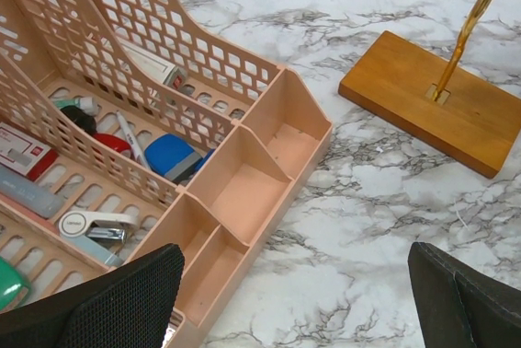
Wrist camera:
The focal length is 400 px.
Operator: Does the end effector have to travel left to line up with the peach organiser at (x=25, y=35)?
Robot: yep
Operator: What distance along the pointing axis separates the jaws from the peach organiser (centimetres)?
Robot: 30.7
